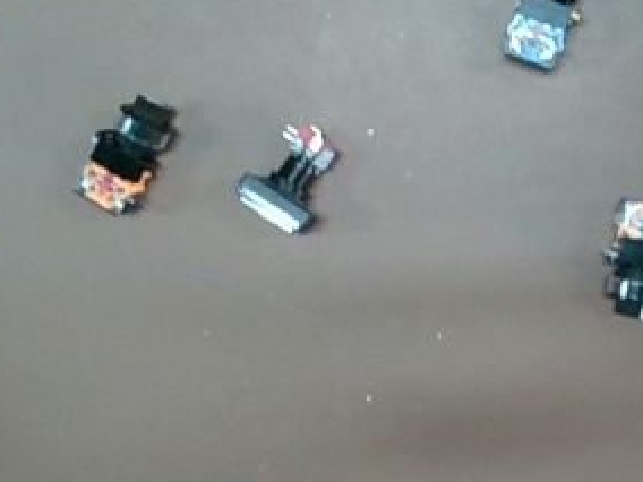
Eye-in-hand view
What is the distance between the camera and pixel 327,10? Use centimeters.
The camera is 59.1 centimeters from pixel 327,10.
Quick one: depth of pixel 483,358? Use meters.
I'd estimate 0.597 meters.
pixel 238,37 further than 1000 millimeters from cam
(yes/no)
No
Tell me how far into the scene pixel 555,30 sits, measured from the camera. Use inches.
Somewhere near 21.1 inches.
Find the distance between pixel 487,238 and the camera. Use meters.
The camera is 0.586 meters from pixel 487,238.
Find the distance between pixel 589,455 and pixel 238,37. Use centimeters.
Straight line: 37.3 centimeters.
